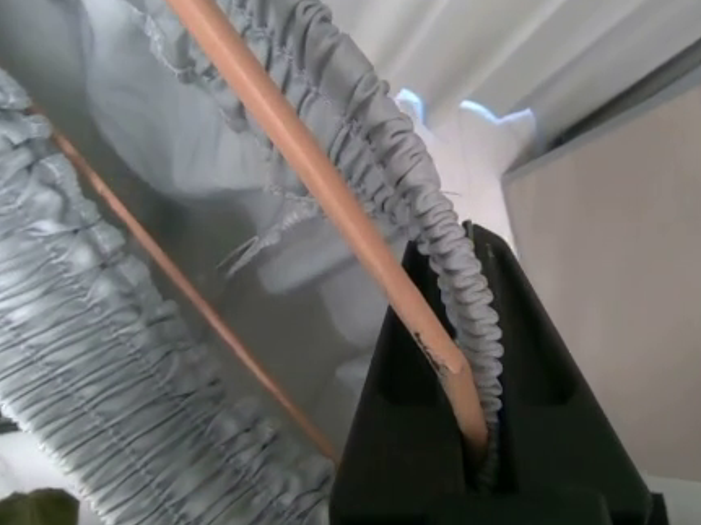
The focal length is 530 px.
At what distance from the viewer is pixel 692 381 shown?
99.6 centimetres

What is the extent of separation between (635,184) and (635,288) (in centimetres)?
23.5

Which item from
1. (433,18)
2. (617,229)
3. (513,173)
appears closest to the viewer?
(433,18)

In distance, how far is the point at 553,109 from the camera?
1480 millimetres

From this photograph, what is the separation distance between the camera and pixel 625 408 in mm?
1144

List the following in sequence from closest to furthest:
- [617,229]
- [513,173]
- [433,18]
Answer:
[433,18], [617,229], [513,173]

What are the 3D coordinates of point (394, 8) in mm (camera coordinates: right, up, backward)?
(84, 487, -989)

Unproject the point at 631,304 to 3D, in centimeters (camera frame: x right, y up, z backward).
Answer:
(63.5, -9.6, -112.0)

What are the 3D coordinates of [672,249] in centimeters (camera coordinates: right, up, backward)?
(67.6, 2.7, -102.8)

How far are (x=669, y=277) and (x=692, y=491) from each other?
1.476 ft

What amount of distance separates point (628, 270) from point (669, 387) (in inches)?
10.50

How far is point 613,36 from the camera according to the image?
3.700 ft

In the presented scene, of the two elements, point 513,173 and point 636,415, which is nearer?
point 636,415

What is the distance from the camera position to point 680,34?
1.088 m

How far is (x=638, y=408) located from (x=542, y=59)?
0.847m

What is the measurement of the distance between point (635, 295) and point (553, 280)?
0.778 ft

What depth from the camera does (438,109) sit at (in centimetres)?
134.5

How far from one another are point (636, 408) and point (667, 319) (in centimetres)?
22.3

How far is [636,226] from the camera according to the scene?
1.107 meters

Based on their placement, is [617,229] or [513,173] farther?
[513,173]

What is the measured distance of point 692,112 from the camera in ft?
3.231

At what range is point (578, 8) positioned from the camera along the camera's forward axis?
1.005 meters
